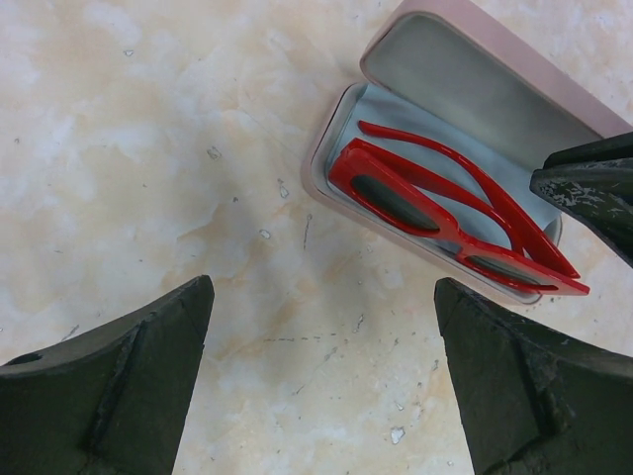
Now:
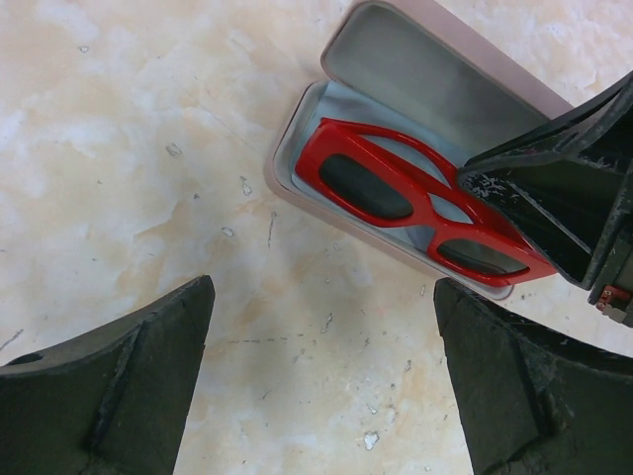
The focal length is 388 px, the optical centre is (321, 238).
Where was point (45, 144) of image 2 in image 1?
[95, 149]
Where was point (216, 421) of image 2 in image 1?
[253, 413]
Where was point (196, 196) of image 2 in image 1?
[235, 199]
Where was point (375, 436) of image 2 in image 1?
[401, 431]
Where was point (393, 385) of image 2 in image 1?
[420, 383]
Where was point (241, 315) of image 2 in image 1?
[277, 314]
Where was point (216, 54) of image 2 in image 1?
[254, 55]
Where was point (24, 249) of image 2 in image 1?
[77, 250]
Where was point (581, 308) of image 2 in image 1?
[610, 311]
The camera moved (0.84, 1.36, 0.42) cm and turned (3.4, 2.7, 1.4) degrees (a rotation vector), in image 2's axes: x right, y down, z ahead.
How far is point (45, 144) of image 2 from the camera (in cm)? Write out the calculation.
Match in image 1: (95, 149)
Lens distortion: small
Corrected for the turn = (95, 149) rotated by (-3.4, -2.7, -1.4) degrees = (71, 177)
Shift in y = 177 - 144 = 33 px
Pixels from centre = 177 - 238 = -61 px
Depth = (focal length * move down - pixels from centre * move ahead) / shift = (388 * 1.36 - (-61) * 0.42) / 33 = (527.68 - (-25.62)) / 33 = 553.3 / 33 = 16.8 cm
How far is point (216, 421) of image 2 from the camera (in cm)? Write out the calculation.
Match in image 1: (253, 413)
Lens distortion: small
Corrected for the turn = (253, 413) rotated by (-3.4, -2.7, -1.4) degrees = (236, 445)
Shift in y = 445 - 421 = 24 px
Pixels from centre = 445 - 238 = 207 px
Depth = (focal length * move down - pixels from centre * move ahead) / shift = (388 * 1.36 - 207 * 0.42) / 24 = (527.68 - 86.94) / 24 = 440.74 / 24 = 18.4 cm
